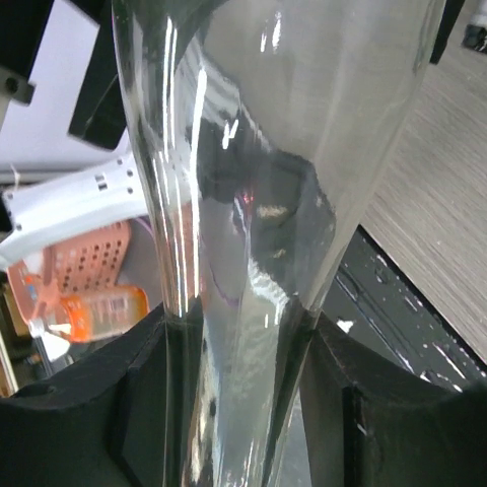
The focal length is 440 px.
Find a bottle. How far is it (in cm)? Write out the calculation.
Position in the image: (94, 315)
Edge pixels: (31, 327), (148, 305)
Size in pixels = √((148 − 31)² + (327 − 305)²) = 119 px
Actual size ≈ 19.9 cm
Depth = focal length × actual size / size in pixels = 440 × 19.9 / 119 = 73.6 cm
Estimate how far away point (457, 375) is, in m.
0.405
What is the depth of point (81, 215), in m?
0.432
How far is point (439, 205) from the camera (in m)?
0.397
